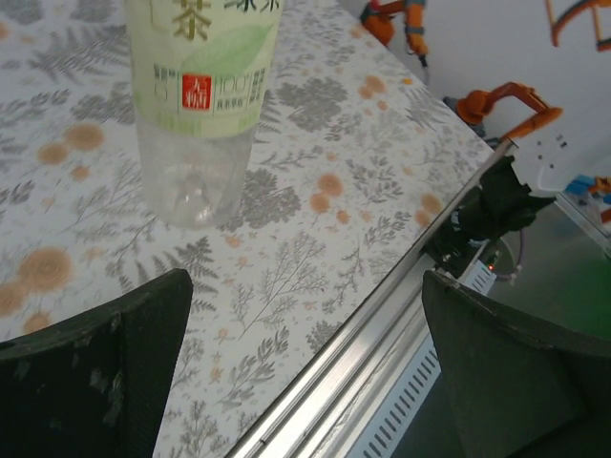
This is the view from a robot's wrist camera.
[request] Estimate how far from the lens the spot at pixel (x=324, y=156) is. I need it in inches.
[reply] 22.7 inches
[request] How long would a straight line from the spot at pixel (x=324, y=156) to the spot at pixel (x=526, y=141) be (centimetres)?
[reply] 48.5 centimetres
